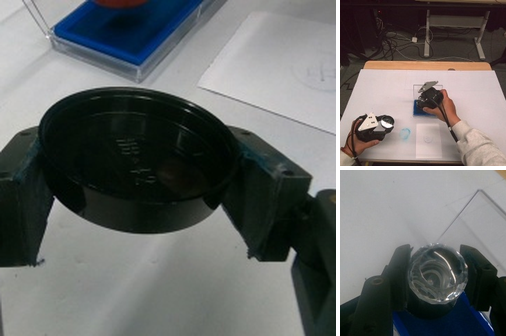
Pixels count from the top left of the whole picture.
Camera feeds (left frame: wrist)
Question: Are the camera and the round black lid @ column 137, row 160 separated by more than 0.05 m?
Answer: yes

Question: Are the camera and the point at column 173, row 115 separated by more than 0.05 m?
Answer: yes

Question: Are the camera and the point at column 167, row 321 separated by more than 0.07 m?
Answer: yes

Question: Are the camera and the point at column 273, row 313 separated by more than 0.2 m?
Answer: no

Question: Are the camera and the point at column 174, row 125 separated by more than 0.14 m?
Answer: no

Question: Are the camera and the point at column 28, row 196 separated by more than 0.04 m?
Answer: yes

